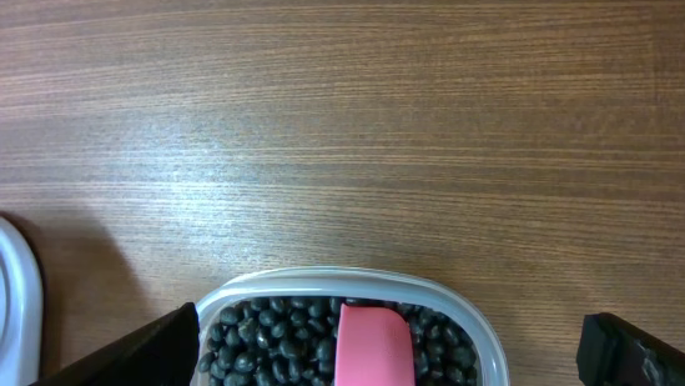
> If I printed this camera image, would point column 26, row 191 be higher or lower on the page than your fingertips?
higher
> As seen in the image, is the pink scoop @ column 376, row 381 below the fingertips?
yes
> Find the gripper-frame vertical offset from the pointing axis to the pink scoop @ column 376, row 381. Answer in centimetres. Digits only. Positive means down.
8.1
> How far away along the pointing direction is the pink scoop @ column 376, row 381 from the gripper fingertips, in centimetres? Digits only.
5.2
